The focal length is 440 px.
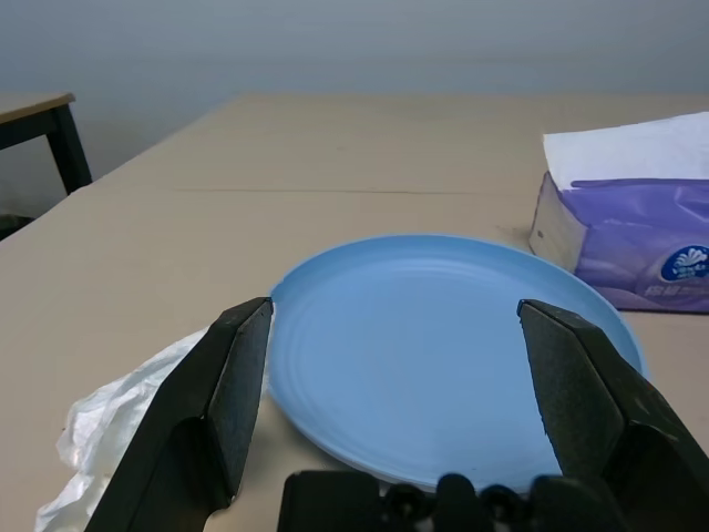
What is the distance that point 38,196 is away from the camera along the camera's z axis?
176.3 cm

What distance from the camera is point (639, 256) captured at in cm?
24.2

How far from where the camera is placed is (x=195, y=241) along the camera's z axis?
356mm

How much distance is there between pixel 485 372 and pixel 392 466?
0.242ft

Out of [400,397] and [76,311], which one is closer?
[400,397]

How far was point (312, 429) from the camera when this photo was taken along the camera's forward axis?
17.2cm

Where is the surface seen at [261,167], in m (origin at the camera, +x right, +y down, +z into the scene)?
(-0.113, -0.120, 0.525)

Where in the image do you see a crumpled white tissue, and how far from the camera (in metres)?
(120, 416), 0.144 metres

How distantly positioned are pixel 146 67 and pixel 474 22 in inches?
39.95

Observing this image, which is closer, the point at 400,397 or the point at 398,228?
the point at 400,397

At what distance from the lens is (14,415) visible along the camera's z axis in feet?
0.658

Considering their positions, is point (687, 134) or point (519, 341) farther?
point (687, 134)

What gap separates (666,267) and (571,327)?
195mm

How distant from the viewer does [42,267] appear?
12.69 inches

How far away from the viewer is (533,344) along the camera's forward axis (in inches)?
4.25

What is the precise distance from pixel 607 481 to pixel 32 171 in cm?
214.0

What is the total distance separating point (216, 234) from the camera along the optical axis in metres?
0.368

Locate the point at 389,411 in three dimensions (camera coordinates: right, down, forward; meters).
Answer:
(0.015, 0.064, 0.192)
